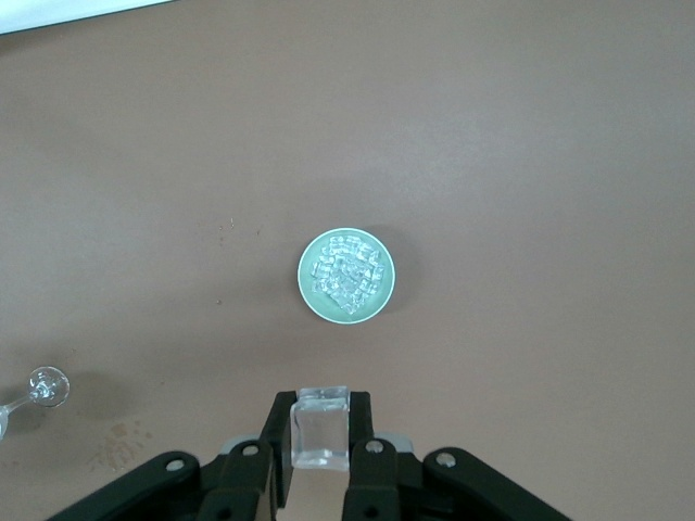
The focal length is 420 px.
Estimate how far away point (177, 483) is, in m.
0.103
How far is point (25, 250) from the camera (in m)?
0.653
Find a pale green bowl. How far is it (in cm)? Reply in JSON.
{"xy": [321, 304], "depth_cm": 60.7}
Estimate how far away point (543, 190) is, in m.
0.602
